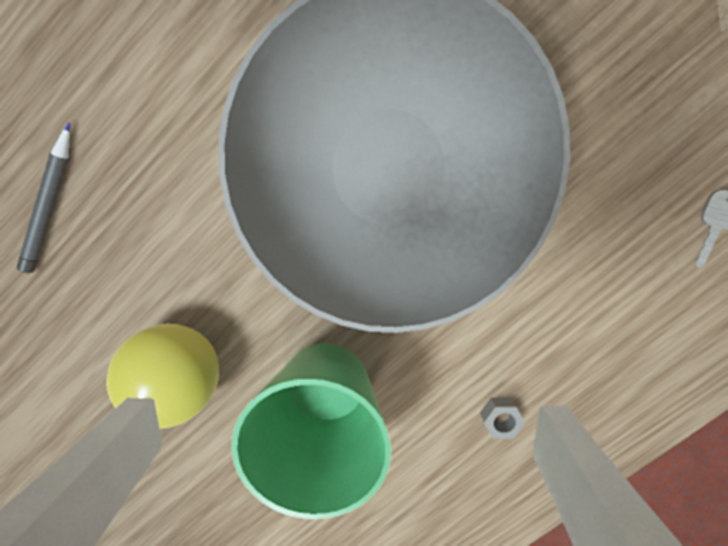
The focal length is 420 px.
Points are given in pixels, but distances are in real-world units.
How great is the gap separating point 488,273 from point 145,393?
0.21 m

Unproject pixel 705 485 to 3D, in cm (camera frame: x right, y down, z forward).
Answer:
(102.5, 63.7, 126.6)

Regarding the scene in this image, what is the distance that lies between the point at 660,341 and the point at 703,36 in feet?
0.65

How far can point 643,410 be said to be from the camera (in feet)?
1.04

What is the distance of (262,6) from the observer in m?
0.26

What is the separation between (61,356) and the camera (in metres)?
0.31

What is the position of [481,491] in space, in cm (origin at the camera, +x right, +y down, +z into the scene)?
(9.3, 17.3, 33.5)

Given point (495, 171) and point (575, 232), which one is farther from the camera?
point (575, 232)

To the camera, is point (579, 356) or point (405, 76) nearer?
point (405, 76)

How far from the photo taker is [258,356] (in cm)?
31.1

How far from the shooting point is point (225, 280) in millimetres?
298

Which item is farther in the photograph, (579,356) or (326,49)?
(579,356)

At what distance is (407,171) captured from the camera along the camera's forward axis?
274mm

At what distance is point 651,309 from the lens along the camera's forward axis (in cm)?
29.8

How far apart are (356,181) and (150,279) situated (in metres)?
0.16

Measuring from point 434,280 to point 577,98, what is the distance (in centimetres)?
14.6

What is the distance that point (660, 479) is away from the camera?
126.5 cm
